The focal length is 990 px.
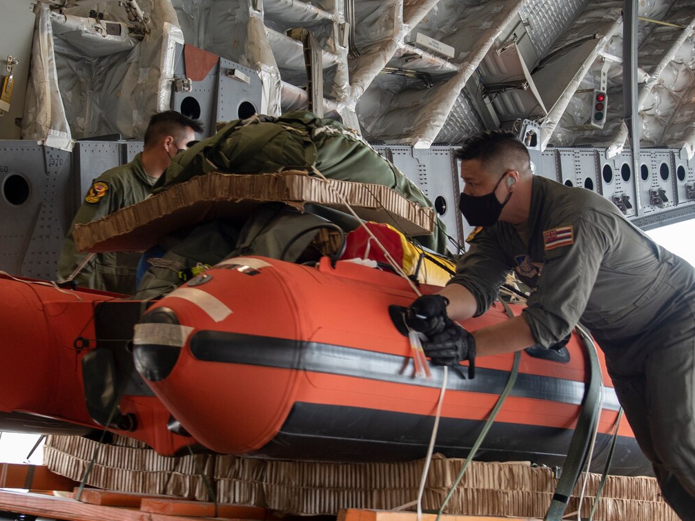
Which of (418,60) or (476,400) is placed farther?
(418,60)

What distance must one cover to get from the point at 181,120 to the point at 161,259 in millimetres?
1216

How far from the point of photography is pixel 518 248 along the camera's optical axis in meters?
3.71

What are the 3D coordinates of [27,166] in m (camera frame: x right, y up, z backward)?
(-1.98, 0.58, -6.19)

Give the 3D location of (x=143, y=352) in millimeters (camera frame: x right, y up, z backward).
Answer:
(-614, -280, -3002)

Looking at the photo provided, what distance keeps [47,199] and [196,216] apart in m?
2.31

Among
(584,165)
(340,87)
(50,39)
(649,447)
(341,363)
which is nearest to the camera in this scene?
(341,363)

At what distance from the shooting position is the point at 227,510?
11.3ft

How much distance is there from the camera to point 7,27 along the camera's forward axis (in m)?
6.33

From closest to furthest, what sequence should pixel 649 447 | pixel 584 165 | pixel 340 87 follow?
pixel 649 447
pixel 340 87
pixel 584 165

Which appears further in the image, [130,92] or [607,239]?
[130,92]

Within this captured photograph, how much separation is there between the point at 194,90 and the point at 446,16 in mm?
3544

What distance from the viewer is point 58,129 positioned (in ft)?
20.7

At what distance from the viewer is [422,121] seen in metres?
9.16

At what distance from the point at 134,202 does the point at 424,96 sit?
4856 mm

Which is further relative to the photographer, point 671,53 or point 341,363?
point 671,53

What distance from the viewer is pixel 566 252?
3303 millimetres

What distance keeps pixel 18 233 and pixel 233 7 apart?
2.73 meters

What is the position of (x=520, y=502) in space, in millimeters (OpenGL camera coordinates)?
(621, -868, -3525)

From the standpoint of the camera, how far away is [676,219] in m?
11.7

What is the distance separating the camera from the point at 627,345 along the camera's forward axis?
383cm

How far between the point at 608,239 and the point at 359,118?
20.8 feet

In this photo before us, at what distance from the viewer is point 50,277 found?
636cm
